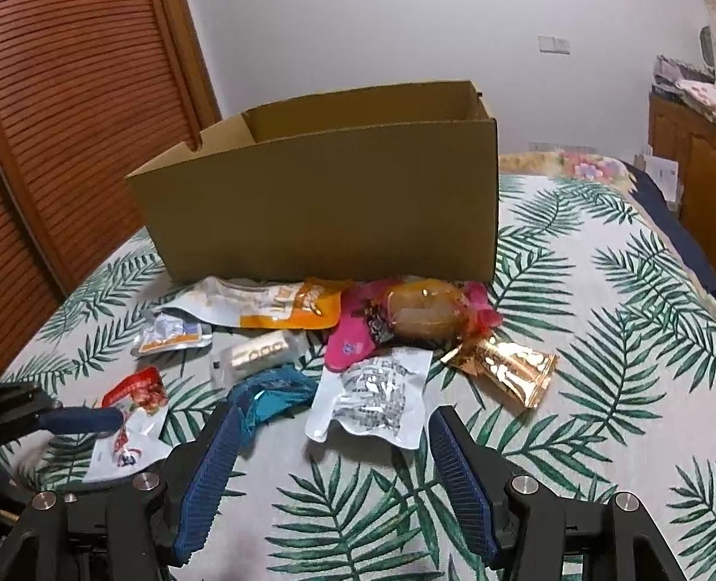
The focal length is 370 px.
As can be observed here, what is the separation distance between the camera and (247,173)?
251mm

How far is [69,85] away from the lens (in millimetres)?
619

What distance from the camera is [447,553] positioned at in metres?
0.128

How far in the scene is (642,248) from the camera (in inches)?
10.82

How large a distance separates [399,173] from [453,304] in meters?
0.089

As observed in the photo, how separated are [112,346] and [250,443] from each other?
191 millimetres

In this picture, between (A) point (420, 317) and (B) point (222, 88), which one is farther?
(B) point (222, 88)

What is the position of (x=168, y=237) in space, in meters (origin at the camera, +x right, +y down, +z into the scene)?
(-0.175, -0.051, 0.313)

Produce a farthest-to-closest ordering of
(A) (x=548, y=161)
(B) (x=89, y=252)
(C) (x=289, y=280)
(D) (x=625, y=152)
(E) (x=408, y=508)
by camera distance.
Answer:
(D) (x=625, y=152), (A) (x=548, y=161), (B) (x=89, y=252), (C) (x=289, y=280), (E) (x=408, y=508)

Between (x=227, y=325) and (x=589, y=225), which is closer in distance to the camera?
(x=227, y=325)

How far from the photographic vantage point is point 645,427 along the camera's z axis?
0.495ft

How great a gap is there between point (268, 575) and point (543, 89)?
7.139 ft

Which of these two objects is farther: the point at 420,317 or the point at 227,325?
the point at 227,325

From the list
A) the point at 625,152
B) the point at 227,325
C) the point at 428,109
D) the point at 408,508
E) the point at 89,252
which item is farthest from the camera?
the point at 625,152

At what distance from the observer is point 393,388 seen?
0.621ft

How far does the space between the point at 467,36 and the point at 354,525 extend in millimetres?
2072

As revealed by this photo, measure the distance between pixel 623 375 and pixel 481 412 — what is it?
9.8 cm

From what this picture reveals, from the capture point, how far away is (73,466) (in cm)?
17.8

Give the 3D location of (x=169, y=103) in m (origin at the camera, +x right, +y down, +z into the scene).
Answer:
(-0.602, -0.627, 0.994)

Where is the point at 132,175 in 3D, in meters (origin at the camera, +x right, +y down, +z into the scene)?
(-0.196, -0.105, 0.273)

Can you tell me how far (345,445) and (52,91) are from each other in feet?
3.294

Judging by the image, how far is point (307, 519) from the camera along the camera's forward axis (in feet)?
0.495

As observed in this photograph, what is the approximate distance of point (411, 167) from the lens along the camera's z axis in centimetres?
22.5
